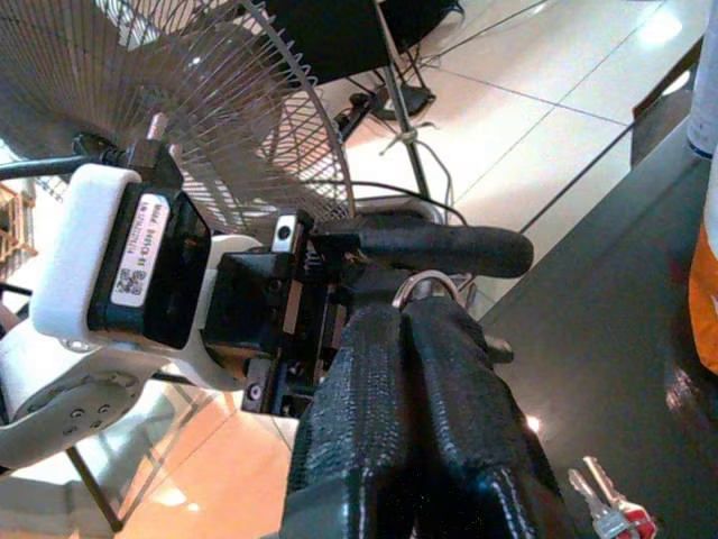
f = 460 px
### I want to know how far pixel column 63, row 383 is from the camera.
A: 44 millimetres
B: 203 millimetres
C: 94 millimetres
B

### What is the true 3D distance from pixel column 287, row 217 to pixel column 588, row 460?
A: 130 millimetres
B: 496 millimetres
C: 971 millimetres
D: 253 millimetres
D

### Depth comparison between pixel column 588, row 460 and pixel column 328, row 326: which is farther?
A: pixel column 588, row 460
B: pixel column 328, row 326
A

